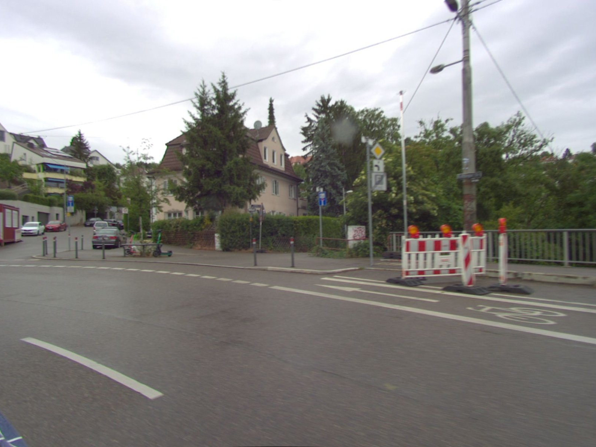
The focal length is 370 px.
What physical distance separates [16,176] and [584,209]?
7846cm

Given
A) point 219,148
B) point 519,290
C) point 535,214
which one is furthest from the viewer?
point 535,214

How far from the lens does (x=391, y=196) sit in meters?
16.2

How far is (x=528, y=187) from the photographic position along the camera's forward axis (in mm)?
26961

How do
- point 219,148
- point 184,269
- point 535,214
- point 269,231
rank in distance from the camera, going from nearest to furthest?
point 184,269
point 269,231
point 219,148
point 535,214

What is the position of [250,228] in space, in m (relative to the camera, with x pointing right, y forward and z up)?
(-2.99, 23.13, -0.31)

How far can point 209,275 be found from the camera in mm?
10784

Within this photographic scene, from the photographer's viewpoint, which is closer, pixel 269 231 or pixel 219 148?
pixel 269 231

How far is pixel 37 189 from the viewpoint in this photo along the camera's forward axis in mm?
60753

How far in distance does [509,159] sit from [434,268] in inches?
1103

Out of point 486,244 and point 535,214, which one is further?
point 535,214

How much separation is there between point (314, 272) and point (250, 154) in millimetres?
24506

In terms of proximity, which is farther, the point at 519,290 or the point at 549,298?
the point at 519,290

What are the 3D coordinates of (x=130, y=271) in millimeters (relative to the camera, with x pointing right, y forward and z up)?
(-5429, 11746, -1503)

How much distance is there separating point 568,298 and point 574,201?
1040 inches

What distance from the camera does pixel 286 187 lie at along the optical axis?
40443 millimetres

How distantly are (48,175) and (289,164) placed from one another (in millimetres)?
51994

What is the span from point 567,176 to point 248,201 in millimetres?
25018

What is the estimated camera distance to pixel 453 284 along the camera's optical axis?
8879 mm

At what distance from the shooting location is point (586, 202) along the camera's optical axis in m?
28.9

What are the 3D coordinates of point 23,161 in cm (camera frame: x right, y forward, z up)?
(-5453, 7089, 1197)

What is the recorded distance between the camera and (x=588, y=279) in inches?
318

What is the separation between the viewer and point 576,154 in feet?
91.2
